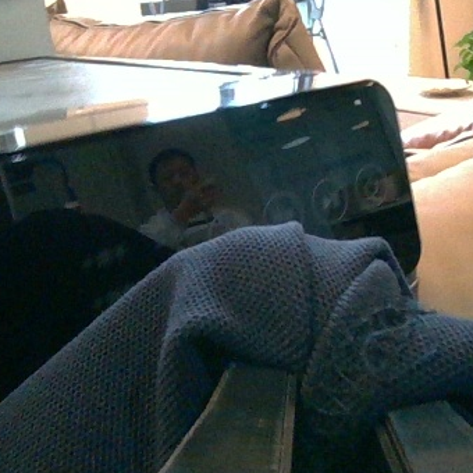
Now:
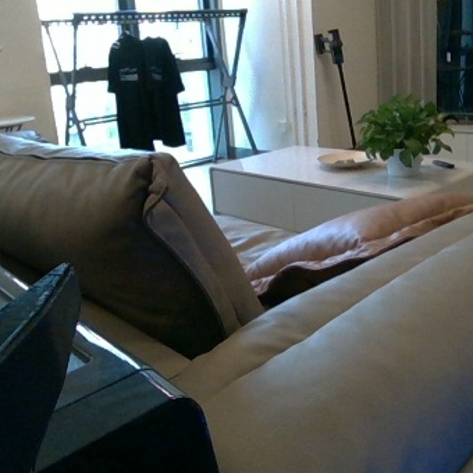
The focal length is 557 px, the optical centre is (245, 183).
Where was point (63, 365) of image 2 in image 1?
on the gripper
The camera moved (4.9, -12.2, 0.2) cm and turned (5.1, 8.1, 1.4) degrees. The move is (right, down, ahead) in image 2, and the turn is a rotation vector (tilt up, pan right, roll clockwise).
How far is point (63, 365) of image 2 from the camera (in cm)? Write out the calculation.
Match in image 1: it moves with the camera, so can't triangulate
Depth by eye ~ 9.3 cm
